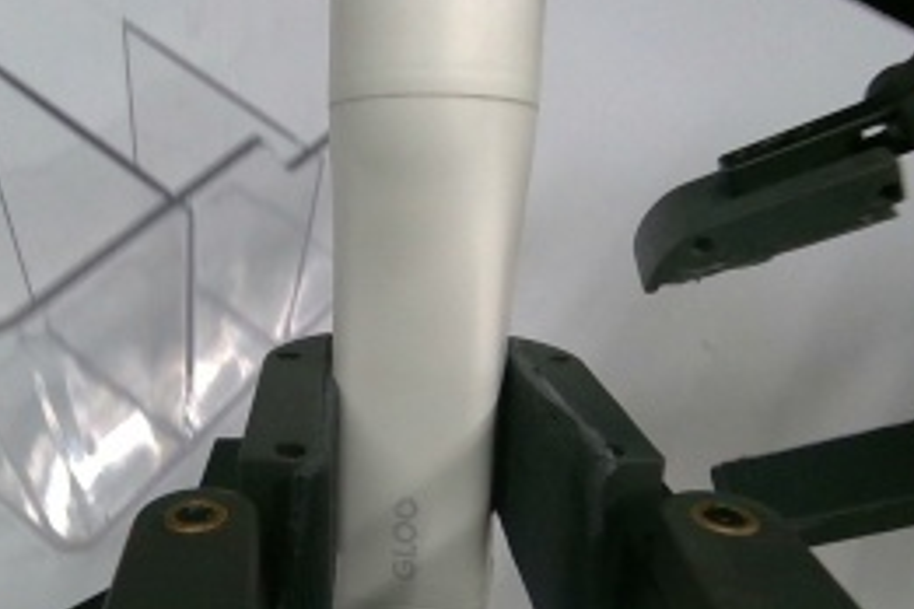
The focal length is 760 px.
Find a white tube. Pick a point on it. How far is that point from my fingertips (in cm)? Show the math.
Where the fingertips would meet: at (433, 439), depth ≈ 11.2 cm
White tube: at (418, 327), depth ≈ 9.0 cm
Ahead = object depth − fingertip depth = 9.0 − 11.2 = -2.2 cm
Right of the fingertips ≈ -0.4 cm
Down from the fingertips ≈ -1.5 cm
Straight-line distance = √(ahead² + right² + down²) = √((-2.2)² + (-0.4)² + (-1.5)²) = 2.7 cm
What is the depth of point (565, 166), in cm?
31.1
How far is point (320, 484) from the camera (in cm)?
8.0
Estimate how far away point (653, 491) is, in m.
0.076
